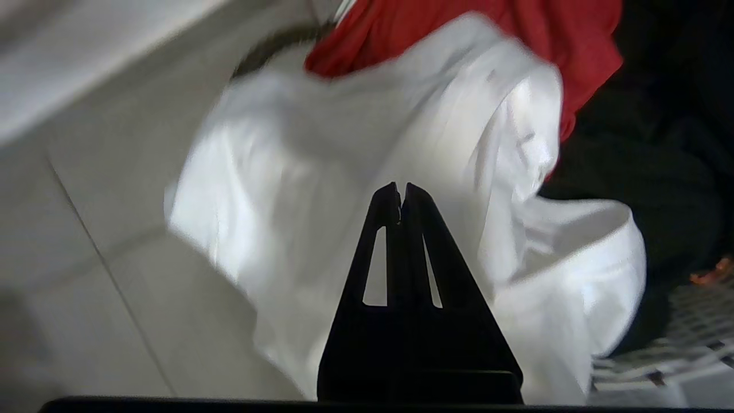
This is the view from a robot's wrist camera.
Judge whether the surface at <558, 119> lies more than 8.4 cm away from the camera.
Answer: Yes
Judge whether the surface at <166, 102> lies more than 98 cm away from the camera.
Answer: No
Judge whether the surface at <500, 117> lies more than 8.7 cm away from the camera.
Answer: Yes
Judge whether the surface at <35, 99> lies more than 40 cm away from the camera.
Answer: Yes
